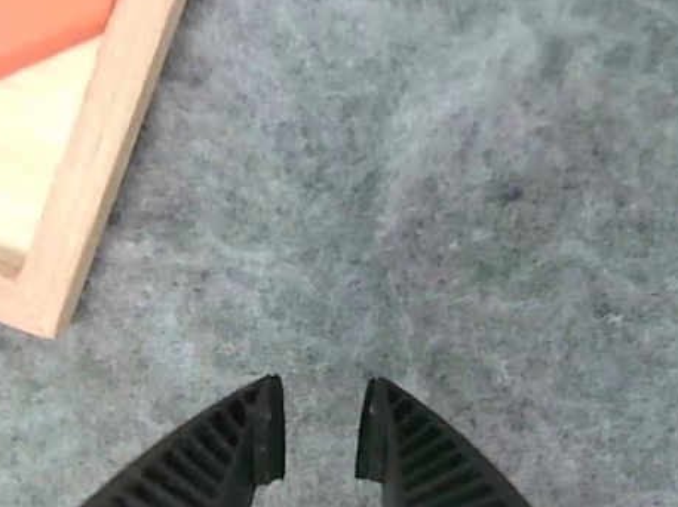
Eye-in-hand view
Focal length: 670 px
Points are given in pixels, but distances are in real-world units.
range the spot at (460, 497) to the spot at (355, 498): 5.4 cm
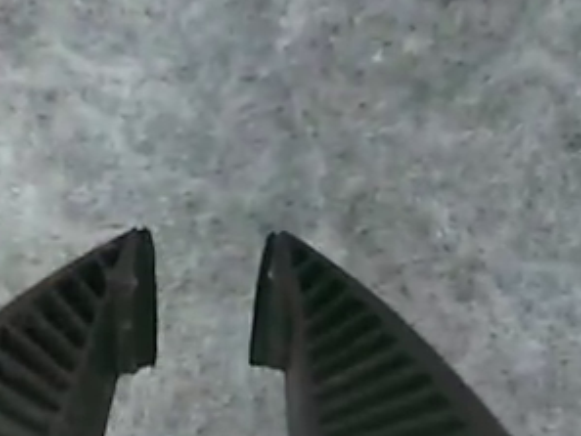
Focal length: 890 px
range the spot at (327, 253) to the spot at (578, 88): 4.9 cm
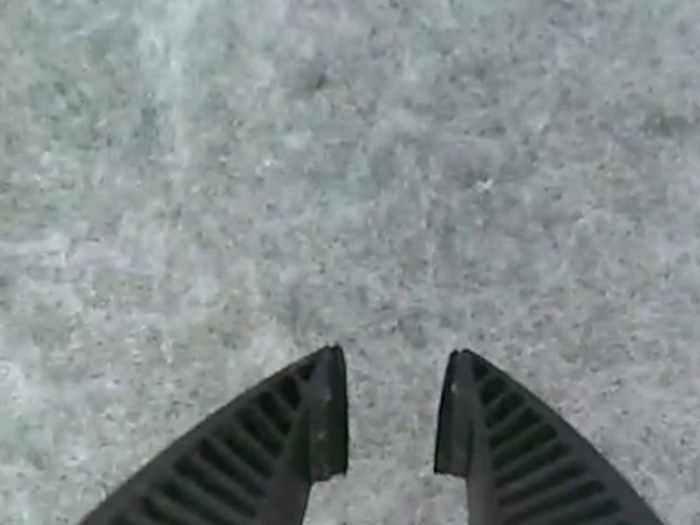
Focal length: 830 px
range the spot at (635, 507) to the spot at (502, 277): 6.3 cm
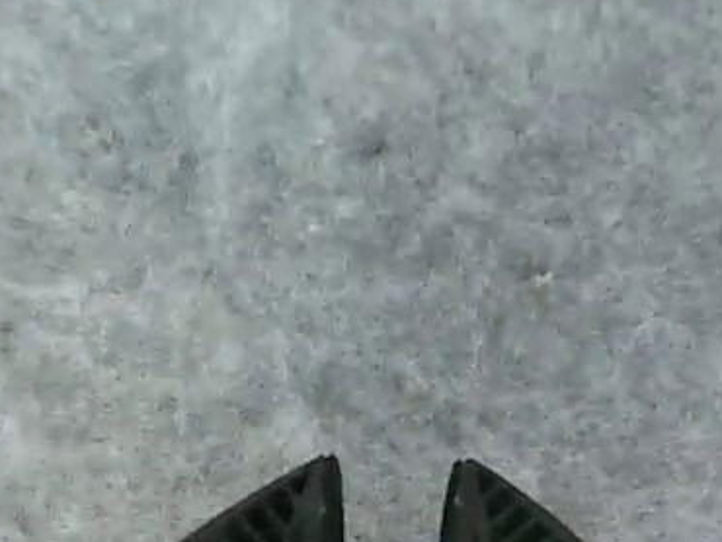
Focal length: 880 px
range the spot at (428, 51) to the spot at (537, 513): 7.6 cm
